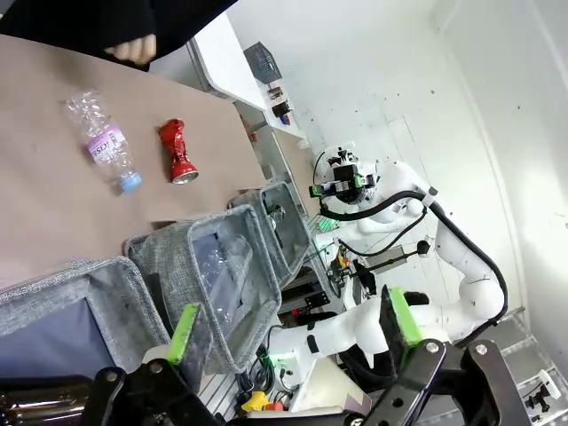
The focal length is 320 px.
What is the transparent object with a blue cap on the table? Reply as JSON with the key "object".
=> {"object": "plastic bottle"}
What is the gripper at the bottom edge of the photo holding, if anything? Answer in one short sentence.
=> The gripper isn't holding anything.
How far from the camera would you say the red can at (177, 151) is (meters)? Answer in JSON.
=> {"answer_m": 0.57}
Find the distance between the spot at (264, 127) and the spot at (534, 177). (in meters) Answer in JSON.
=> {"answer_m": 2.49}
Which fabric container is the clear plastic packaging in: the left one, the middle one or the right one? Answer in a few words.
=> The middle one.
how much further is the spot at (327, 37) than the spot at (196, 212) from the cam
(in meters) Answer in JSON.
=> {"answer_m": 2.28}
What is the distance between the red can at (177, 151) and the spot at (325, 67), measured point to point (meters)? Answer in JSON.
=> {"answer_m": 3.18}
